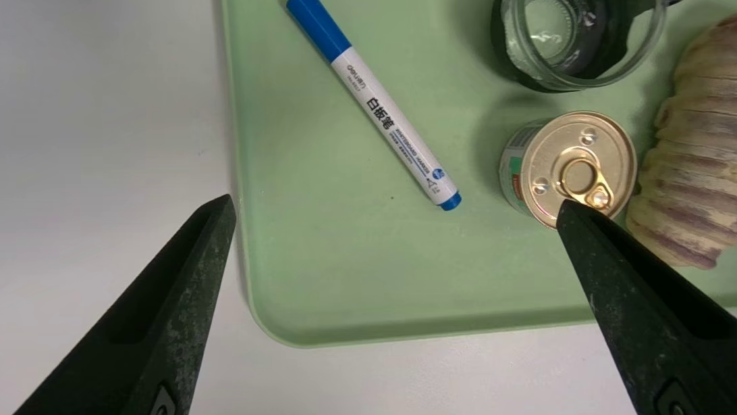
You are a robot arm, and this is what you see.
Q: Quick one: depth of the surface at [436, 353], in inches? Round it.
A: 11 in
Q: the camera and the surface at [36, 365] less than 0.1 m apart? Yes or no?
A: no
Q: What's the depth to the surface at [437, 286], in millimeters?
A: 276 mm
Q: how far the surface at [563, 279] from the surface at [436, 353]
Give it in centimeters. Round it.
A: 10 cm
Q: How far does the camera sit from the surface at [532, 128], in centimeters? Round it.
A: 25 cm
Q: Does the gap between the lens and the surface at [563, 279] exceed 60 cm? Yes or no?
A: no
